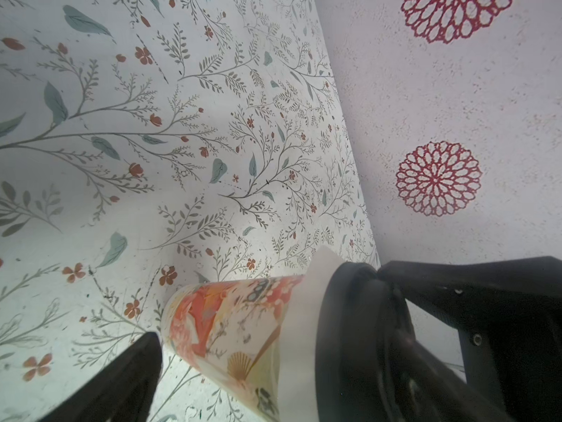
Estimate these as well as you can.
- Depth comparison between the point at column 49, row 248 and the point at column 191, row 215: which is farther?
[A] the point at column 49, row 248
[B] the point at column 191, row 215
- B
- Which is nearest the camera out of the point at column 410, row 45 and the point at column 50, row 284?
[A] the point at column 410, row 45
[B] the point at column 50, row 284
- B
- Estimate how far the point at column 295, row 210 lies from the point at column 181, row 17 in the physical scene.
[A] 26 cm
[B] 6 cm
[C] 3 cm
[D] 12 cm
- A
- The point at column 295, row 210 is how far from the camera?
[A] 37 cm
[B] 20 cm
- A
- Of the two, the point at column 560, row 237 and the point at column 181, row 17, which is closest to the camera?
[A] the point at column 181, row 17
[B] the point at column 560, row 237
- A
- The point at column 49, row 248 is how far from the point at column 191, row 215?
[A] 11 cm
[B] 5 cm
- A
